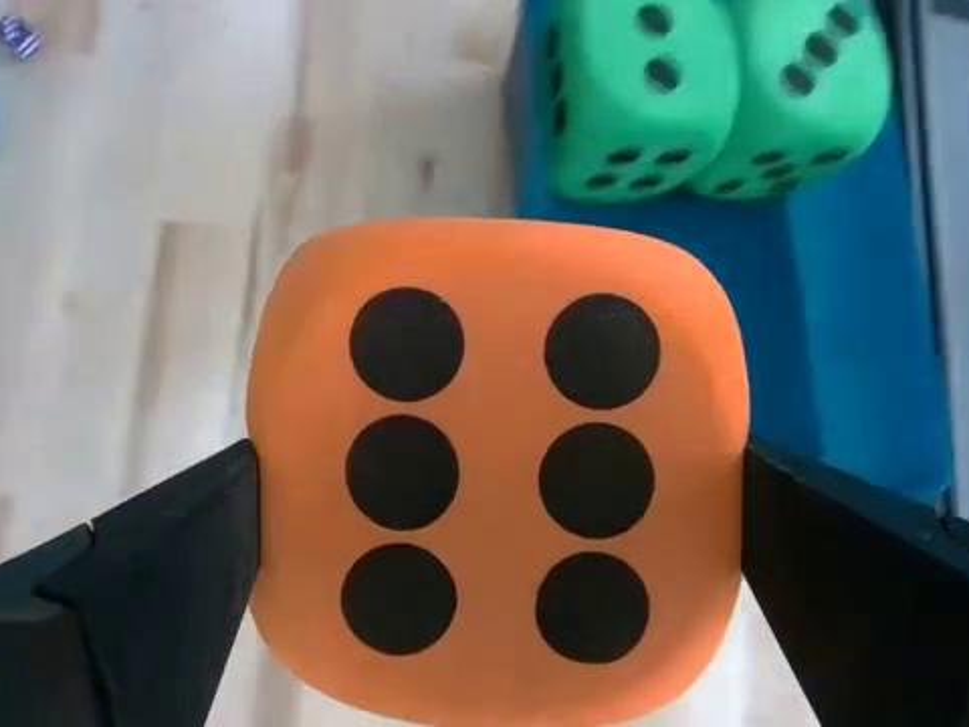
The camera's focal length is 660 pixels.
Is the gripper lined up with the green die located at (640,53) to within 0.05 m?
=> no
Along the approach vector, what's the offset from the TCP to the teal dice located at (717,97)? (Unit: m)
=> 0.215 m
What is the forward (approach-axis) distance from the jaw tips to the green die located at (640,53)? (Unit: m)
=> 0.218 m
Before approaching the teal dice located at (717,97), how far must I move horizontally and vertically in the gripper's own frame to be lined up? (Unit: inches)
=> right: 4.3 in, then up: 2.5 in
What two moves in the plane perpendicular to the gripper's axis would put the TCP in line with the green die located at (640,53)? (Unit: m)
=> right: 0.074 m, then up: 0.080 m
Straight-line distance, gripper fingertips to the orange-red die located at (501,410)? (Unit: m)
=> 0.015 m
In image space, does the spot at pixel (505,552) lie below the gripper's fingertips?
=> yes
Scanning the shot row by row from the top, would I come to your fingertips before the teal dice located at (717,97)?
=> no
